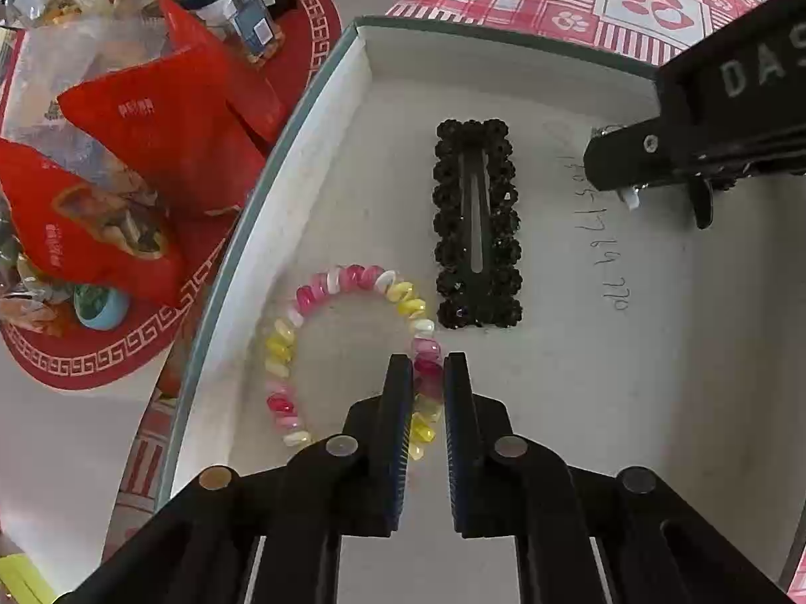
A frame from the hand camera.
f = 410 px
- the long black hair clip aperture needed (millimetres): 29
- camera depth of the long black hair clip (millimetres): 141
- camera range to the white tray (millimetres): 118
